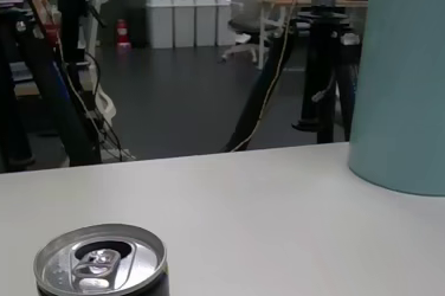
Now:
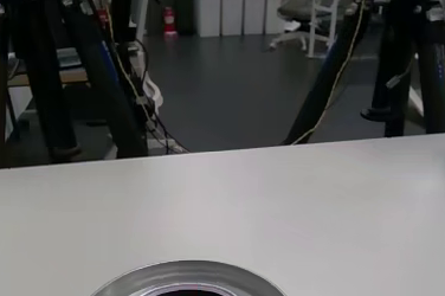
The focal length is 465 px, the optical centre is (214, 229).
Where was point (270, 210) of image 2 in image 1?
[195, 206]
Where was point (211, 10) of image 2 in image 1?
[163, 22]
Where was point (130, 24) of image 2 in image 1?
[79, 46]
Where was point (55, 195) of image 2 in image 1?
[14, 198]
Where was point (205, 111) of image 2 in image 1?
[159, 122]
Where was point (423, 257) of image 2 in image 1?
[309, 238]
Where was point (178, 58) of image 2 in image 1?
[131, 69]
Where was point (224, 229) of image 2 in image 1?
[156, 221]
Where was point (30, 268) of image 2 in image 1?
out of view
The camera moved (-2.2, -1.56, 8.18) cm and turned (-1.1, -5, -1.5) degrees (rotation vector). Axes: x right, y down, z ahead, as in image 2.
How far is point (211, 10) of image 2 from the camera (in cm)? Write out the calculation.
Same point in image 1: (163, 22)
Lens distortion: small
With the camera's turn undone = (163, 22) rotated by (1.1, 5, 1.5) degrees = (209, 12)
Parallax in x = 209 - 211 = -2 px, too small to triangulate
Depth ≈ 604.2 cm
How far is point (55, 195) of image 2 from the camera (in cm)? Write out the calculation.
Same point in image 1: (14, 198)
Lens distortion: small
With the camera's turn undone = (14, 198) rotated by (1.1, 5, 1.5) degrees = (61, 186)
Parallax in y = 186 - 195 = -9 px, too small to triangulate
Depth ≈ 38.7 cm
